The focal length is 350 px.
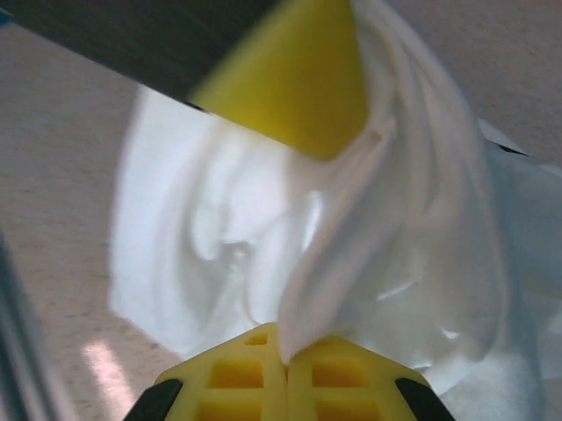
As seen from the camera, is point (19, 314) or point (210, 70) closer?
point (210, 70)

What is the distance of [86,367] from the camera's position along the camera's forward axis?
241 millimetres

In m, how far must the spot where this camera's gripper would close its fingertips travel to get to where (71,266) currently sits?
0.26

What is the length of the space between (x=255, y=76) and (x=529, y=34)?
465 millimetres

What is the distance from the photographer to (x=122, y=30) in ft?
0.18

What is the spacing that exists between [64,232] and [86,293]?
0.212 ft

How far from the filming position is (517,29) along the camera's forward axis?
1.277 ft

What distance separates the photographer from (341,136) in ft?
0.28

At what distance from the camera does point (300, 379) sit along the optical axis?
0.06m

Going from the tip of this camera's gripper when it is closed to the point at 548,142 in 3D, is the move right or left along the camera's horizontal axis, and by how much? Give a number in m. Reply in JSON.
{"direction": "right", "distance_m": 0.242}

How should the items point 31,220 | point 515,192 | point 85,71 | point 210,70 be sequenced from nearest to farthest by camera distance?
1. point 210,70
2. point 515,192
3. point 31,220
4. point 85,71

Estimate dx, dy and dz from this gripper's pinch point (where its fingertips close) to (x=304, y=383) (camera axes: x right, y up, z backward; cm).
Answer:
(0.3, 0.4, 3.1)

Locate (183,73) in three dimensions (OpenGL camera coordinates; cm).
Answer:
(-1.7, 2.4, -5.8)

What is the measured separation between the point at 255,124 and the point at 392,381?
0.179ft

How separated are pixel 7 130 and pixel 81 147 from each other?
3.75 inches

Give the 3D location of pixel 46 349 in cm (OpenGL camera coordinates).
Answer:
(-17.3, -9.9, -24.9)

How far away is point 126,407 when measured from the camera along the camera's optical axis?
0.23 meters

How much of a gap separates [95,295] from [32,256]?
73 millimetres

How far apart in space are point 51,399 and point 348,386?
9.89 inches

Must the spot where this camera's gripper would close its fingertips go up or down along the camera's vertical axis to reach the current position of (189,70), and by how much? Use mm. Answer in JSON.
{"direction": "up", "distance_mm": 59}

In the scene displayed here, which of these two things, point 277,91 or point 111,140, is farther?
point 111,140

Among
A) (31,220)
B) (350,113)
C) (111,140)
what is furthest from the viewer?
(111,140)

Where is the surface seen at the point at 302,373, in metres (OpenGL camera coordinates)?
(0.004, -0.030, -0.065)

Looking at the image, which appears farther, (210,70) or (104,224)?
(104,224)

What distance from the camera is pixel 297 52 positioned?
61 mm

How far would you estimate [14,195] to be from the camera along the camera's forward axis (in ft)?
1.05

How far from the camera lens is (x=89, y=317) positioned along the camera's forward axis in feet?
0.85
